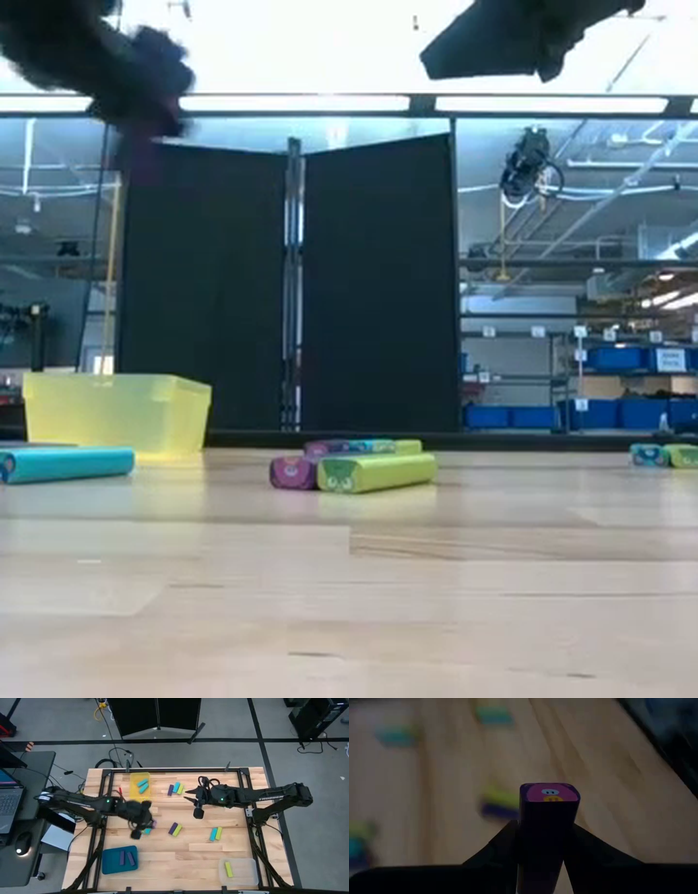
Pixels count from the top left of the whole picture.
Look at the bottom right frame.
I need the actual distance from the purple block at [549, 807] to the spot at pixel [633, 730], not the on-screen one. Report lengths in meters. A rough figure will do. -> 0.40 m.
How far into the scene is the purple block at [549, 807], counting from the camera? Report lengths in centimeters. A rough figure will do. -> 8 cm.
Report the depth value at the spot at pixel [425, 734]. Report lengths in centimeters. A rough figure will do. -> 40 cm.
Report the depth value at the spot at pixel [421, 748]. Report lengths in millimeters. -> 382 mm.
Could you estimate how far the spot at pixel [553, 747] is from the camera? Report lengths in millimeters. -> 366 mm.
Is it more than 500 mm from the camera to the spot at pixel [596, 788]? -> No.
